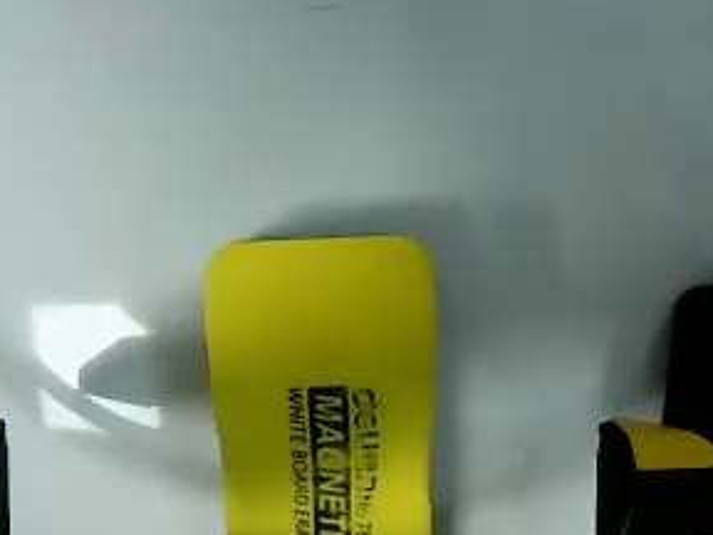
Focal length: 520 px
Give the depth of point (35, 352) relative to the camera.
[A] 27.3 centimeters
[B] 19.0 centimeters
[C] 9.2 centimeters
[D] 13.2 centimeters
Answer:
[D]
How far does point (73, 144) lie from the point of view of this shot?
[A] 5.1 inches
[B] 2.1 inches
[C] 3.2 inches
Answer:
[A]
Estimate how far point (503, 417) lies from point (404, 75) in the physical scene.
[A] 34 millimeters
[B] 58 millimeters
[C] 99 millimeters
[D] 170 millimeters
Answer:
[C]
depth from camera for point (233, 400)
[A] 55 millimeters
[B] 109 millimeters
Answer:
[B]
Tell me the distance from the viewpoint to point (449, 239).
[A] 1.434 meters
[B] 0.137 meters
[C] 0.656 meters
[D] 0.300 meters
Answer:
[B]
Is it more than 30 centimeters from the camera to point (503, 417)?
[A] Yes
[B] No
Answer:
[B]
